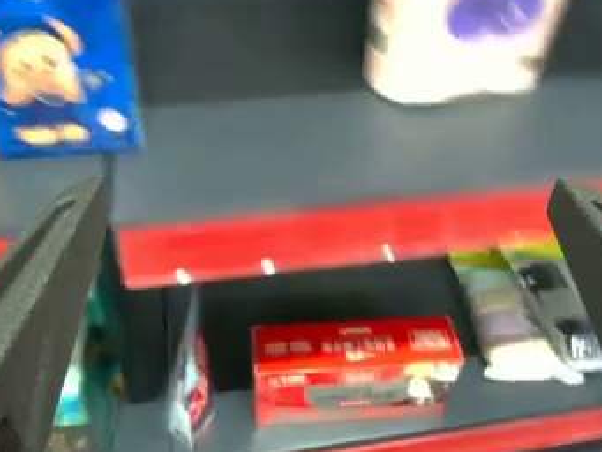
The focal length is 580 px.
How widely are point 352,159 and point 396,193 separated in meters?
0.048

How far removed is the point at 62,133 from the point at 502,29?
35.7cm

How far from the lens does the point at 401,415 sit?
74.2 cm

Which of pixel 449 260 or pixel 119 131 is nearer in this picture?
pixel 119 131

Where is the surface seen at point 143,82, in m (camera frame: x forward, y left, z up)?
(0.521, 0.144, 0.133)

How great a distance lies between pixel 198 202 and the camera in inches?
15.93

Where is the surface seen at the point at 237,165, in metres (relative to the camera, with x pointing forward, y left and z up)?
(0.436, 0.048, 0.047)

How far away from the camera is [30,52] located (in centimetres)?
37.1

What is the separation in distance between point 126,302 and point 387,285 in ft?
1.331

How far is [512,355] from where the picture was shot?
31.00 inches

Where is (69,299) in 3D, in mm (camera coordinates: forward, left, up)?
(103, 42, -13)

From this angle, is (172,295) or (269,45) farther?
(172,295)

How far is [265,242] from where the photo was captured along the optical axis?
0.404 metres

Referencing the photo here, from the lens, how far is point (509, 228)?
436 millimetres

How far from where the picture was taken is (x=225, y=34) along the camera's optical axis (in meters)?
0.593

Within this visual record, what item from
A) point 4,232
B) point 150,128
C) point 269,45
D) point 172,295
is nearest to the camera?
point 4,232

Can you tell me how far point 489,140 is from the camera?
47.0 cm

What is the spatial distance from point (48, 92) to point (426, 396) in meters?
0.551

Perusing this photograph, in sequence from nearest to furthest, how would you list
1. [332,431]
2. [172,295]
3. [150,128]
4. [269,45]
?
[150,128], [269,45], [332,431], [172,295]

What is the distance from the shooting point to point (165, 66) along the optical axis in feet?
1.788

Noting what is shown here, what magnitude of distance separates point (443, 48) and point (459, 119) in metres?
0.062

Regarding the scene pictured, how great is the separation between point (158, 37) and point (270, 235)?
0.301 meters
